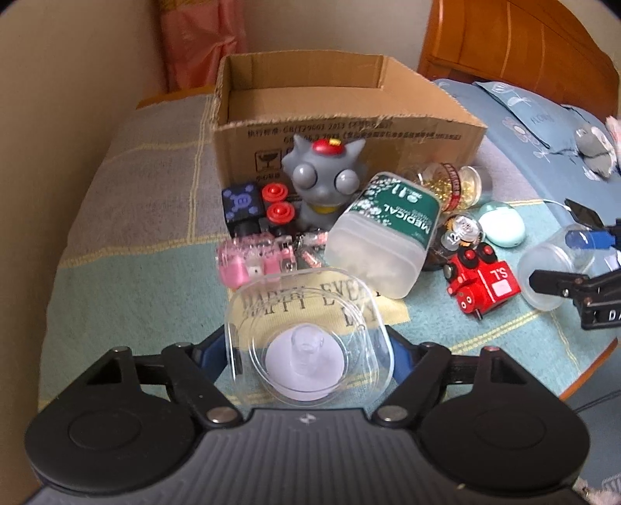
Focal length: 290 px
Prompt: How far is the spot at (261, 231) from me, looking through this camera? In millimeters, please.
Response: About 200 mm from the camera.

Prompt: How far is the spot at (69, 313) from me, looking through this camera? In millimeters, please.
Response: About 171 mm from the camera.

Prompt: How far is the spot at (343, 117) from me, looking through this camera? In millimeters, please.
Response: About 191 mm from the camera.

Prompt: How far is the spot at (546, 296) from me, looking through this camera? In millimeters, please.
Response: About 164 mm from the camera.

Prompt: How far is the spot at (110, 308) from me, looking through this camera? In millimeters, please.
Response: About 179 mm from the camera.

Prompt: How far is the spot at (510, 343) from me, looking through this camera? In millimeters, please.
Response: About 177 mm from the camera.

